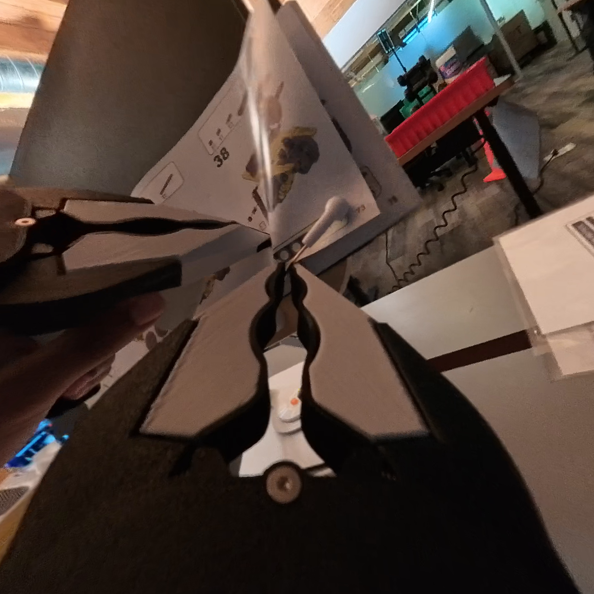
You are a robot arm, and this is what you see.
1. Determine whether the white-handled pick @ (x=328, y=216) is positioned at a distance of less than 0.35 m from the camera. Yes or no?
Yes.
2. Tell which is farther away: the spot at (x=48, y=375) or the grey counter @ (x=552, y=438).
The grey counter @ (x=552, y=438).
3. Given the spot at (x=522, y=159) and the spot at (x=543, y=146), return the one closer to the camera.
The spot at (x=522, y=159).
4. Quick one: depth of the spot at (x=29, y=23)? A rough figure will do.
2.5 m.
5. How far is the spot at (x=578, y=126) from where the picture was taken? A rough figure will do.
2.3 m.
6. How far is the spot at (x=513, y=389) from me, looking through this camera? A rough figure will do.
0.2 m.
